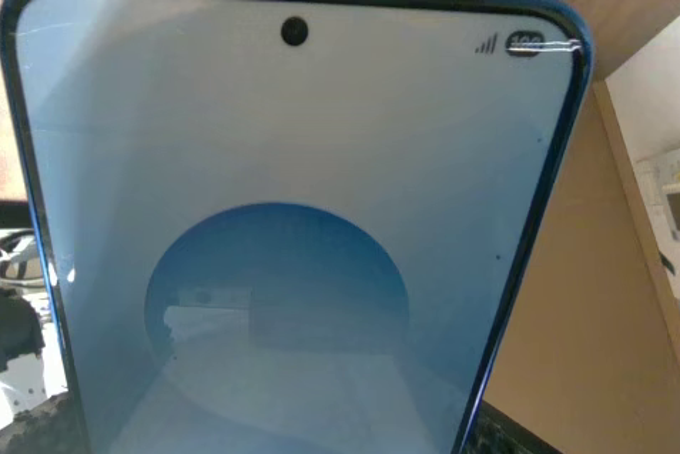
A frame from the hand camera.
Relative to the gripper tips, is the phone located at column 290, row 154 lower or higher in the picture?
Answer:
Higher
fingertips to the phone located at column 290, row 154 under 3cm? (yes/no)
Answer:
No
